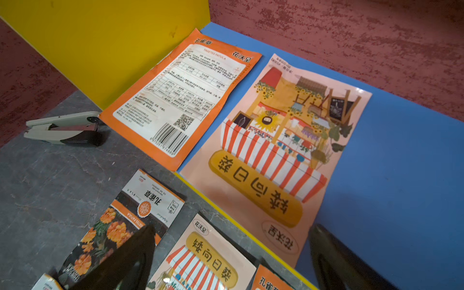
Query: gripper-frame offset to the orange-edged packet at column 163, row 114? Answer in millimeters. No need to be exact. Return JSON. Positive means right and down and forward.
Result: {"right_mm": -72, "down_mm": -34, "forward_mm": 107}
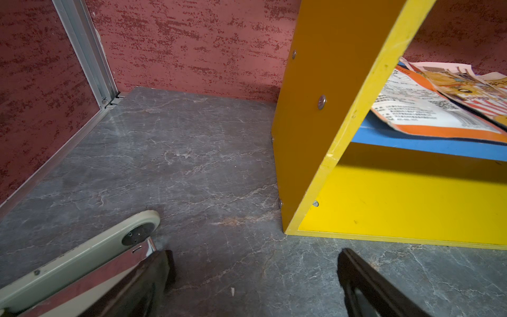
Query: gripper-frame offset to the blue board at column 375, row 133? Answer in millimeters. No need to be exact. Return JSON. Count right and down and forward as positive.
Result: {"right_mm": 84, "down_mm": -47, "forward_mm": 51}
